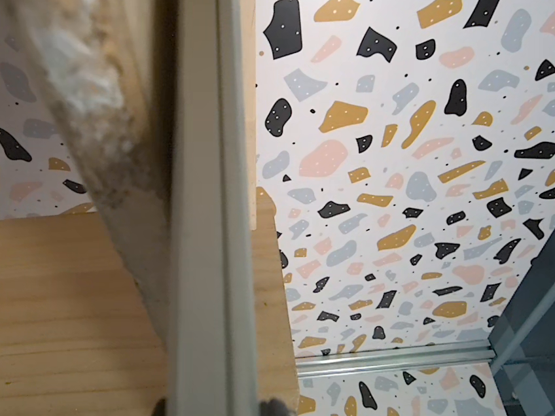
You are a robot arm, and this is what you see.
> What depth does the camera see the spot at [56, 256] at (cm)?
37.2
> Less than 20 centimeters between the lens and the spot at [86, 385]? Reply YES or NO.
NO.
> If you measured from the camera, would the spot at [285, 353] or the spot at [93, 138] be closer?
spot at [93, 138]
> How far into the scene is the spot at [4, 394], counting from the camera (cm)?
31.8
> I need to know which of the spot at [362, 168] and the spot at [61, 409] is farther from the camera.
spot at [362, 168]
